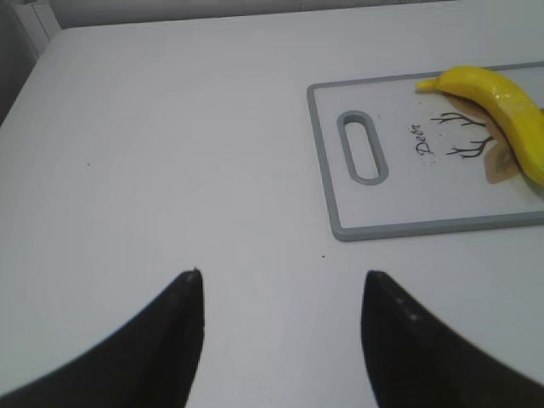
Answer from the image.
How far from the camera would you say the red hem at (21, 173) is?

The camera can't see the red hem from here.

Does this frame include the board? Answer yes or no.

yes

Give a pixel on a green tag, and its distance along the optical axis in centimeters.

I can't see the green tag here.

